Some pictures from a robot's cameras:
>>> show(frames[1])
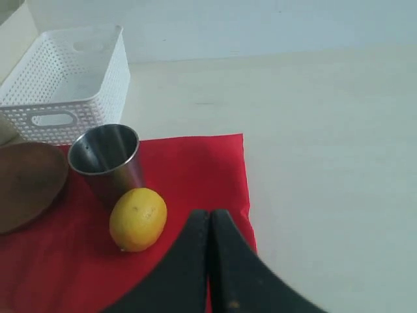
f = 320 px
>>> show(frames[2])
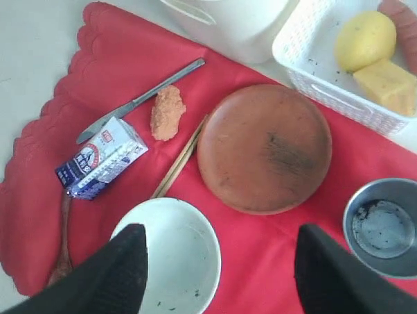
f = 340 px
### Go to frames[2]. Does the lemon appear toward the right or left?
Right.

